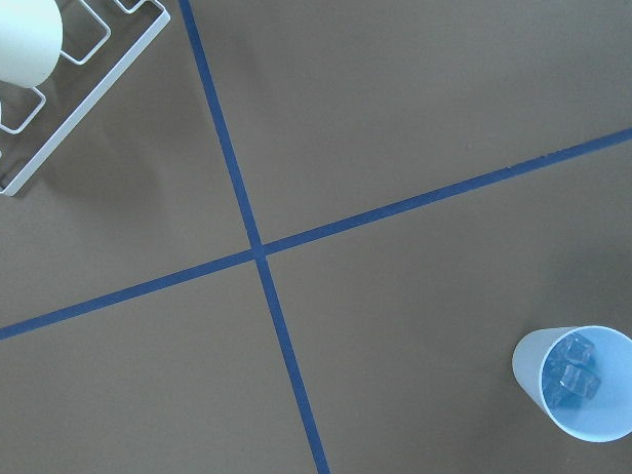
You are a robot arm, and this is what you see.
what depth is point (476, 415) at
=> About 40.0 centimetres.
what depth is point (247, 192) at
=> About 43.0 centimetres.
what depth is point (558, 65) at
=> About 42.6 centimetres.
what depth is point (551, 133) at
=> About 42.0 centimetres.
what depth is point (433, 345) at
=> About 40.7 centimetres.
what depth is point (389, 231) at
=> About 41.9 centimetres.
